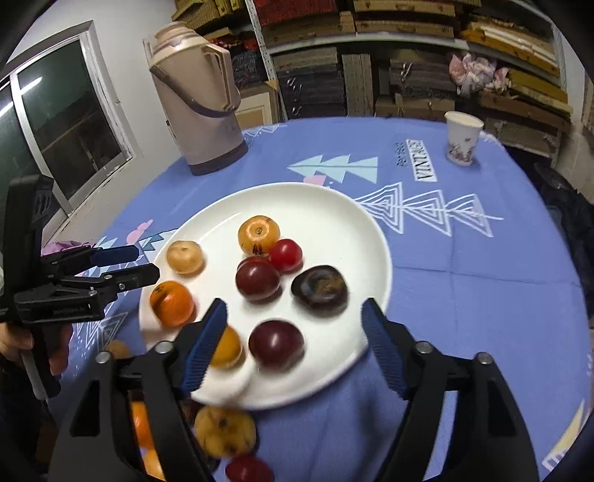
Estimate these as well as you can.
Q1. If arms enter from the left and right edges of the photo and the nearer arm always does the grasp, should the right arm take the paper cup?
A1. yes

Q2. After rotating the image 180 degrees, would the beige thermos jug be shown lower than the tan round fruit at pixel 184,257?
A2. yes

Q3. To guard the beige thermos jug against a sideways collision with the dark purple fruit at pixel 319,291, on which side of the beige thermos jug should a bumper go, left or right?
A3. right

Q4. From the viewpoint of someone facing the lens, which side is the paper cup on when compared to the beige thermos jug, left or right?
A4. left

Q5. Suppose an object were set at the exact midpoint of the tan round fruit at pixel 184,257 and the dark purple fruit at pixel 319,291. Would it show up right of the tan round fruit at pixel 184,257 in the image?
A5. yes

